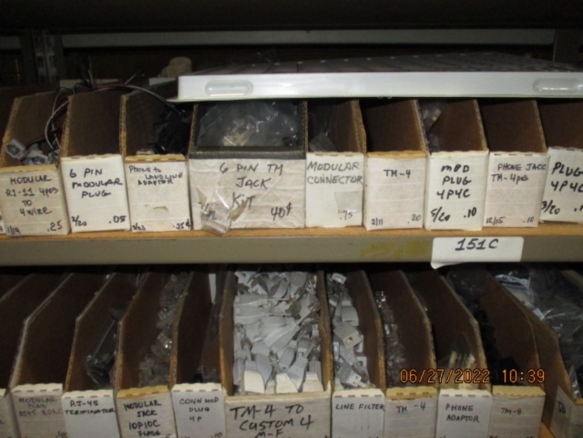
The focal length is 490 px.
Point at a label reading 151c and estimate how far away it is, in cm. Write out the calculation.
Pixel: (475, 250)
Edge pixels: (432, 252), (521, 248)
Apparent size = √((521 - 432)² + (252 - 248)²) = 89 px
Actual size ≈ 7.8 cm
Depth = focal length · actual size / apparent size = 490 · 7.8 / 89 = 42.9 cm
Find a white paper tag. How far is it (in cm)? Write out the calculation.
Pixel: (250, 189)
Edge pixels: (190, 182), (304, 197)
Apparent size = √((304 - 190)² + (197 - 182)²) = 115 px
Actual size ≈ 10.0 cm
Depth = focal length · actual size / apparent size = 490 · 10.0 / 115 = 42.6 cm
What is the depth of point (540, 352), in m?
0.495
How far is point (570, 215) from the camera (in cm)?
43.8
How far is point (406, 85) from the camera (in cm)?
39.8
